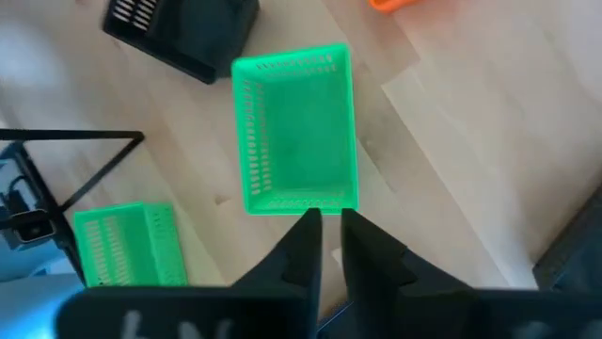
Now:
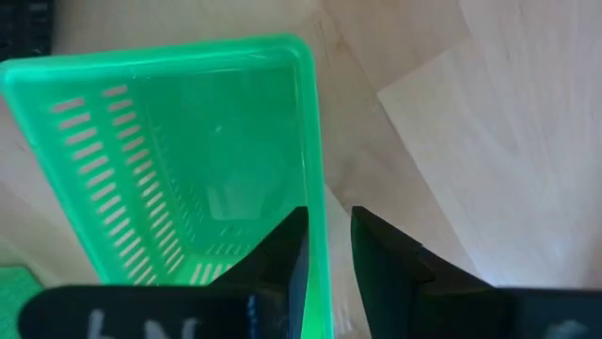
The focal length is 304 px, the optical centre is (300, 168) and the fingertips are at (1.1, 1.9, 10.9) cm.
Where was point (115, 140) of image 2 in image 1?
[257, 115]
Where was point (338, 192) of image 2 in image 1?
[363, 141]
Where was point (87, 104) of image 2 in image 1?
[253, 86]
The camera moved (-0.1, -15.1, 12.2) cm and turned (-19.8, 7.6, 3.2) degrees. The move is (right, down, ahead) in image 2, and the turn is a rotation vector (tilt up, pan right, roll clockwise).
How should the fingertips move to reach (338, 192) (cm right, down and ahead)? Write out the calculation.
In image 1: (363, 141)
Lens distortion: small
Corrected for the turn = (363, 141) rotated by (19.8, -7.6, -3.2) degrees = (321, 26)
Shift in y = 26 - 192 = -166 px
Pixels from centre = 26 - 168 = -142 px
Depth = (focal length * move down - pixels from centre * move ahead) / shift = (304 * (-15.1) - (-142) * 12.2) / (-166) = (-4590.4 - (-1732.4)) / (-166) = -2858 / (-166) = 17.2 cm
Right of the camera = (x - centre x) * depth / focal length = (338 - 300) * 17.2 / 304 = 2.1 cm
Down from the camera = (y - centre y) * depth / focal length = (192 - 168) * 17.2 / 304 = 1.4 cm
From the fingertips = (right, down, depth) - fingertips = (2.1, 1.4, 17.2) - (1.1, 1.9, 10.9) = (1.0, -0.5, 6.3) cm
Between the fingers? no
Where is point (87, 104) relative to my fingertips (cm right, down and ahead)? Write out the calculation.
In image 1: (253, 86)
Lens distortion: small
Corrected for the turn = (253, 86) rotated by (19.8, -7.6, -3.2) degrees = (189, -45)
Shift in y = -45 - 104 = -149 px
Pixels from centre = -45 - 168 = -213 px
Depth = (focal length * move down - pixels from centre * move ahead) / shift = (304 * (-15.1) - (-213) * 12.2) / (-149) = (-4590.4 - (-2598.6)) / (-149) = -1991.8 / (-149) = 13.4 cm
Right of the camera = (x - centre x) * depth / focal length = (87 - 300) * 13.4 / 304 = -9.4 cm
Down from the camera = (y - centre y) * depth / focal length = (104 - 168) * 13.4 / 304 = -2.8 cm
From the fingertips = (right, down, depth) - fingertips = (-9.4, -2.8, 13.4) - (1.1, 1.9, 10.9) = (-10.5, -4.7, 2.5) cm
Between the fingers? no
